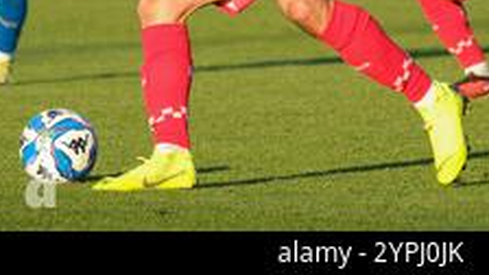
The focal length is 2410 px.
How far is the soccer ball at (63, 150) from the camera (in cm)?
917.2
